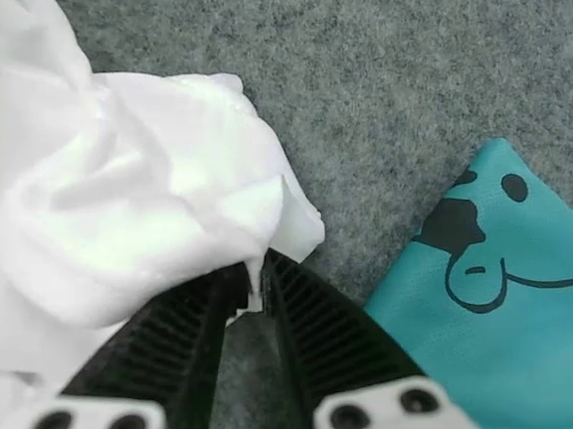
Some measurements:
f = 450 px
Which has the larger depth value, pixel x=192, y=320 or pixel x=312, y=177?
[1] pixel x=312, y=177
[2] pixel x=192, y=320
[1]
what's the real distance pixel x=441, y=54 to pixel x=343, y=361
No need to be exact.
6 inches
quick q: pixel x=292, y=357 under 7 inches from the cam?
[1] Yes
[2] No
[1]
